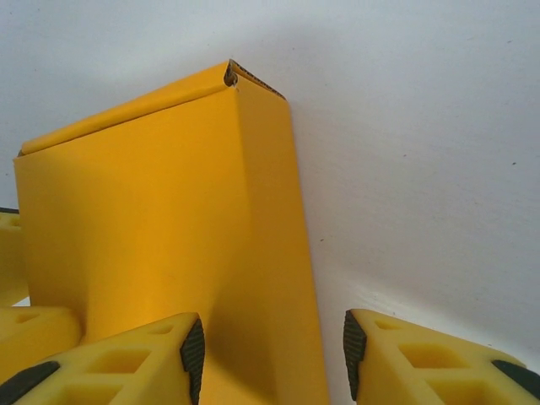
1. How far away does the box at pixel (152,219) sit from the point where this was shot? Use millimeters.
Roughly 109 mm
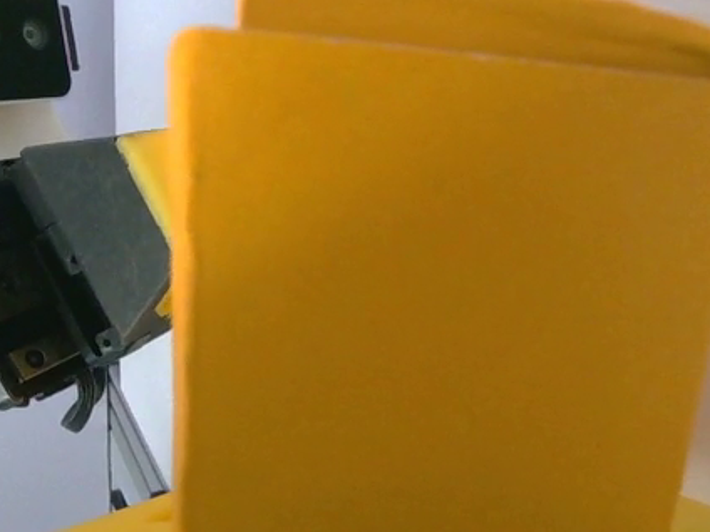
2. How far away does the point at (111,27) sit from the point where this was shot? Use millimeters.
Roughly 550 mm
